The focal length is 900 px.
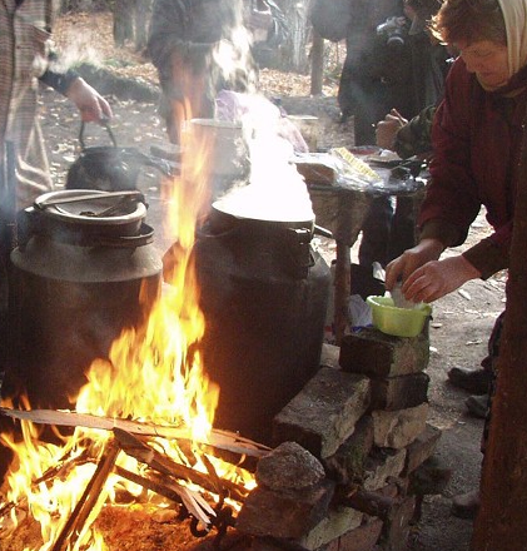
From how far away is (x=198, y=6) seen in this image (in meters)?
7.26

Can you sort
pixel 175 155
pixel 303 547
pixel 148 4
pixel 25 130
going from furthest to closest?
pixel 148 4, pixel 175 155, pixel 25 130, pixel 303 547

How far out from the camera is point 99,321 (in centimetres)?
363

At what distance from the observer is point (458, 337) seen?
6.67 metres

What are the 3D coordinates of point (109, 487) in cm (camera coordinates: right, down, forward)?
(-63, 87, 369)

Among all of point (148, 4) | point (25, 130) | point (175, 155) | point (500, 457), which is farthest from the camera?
point (148, 4)

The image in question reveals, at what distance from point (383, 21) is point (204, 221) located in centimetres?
385

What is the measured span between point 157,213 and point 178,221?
4.73 meters

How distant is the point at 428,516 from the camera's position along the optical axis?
4.38 m

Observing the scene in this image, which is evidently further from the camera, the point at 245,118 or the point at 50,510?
the point at 245,118

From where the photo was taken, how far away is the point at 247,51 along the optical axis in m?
7.82

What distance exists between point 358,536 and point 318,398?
610 millimetres

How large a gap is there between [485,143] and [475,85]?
0.80 feet

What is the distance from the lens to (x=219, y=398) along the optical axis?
3938 mm

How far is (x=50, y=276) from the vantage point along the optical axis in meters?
3.56

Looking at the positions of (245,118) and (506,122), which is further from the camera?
(245,118)

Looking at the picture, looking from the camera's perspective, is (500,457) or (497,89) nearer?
(500,457)

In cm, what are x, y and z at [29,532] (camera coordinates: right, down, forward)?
(-95, 104, 363)

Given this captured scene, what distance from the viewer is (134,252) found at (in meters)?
3.72

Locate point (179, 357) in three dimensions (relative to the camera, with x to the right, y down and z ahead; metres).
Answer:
(-0.36, 0.35, 3.89)

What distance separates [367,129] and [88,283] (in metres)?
4.47

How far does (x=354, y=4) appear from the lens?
736 cm

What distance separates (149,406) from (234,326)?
507 mm
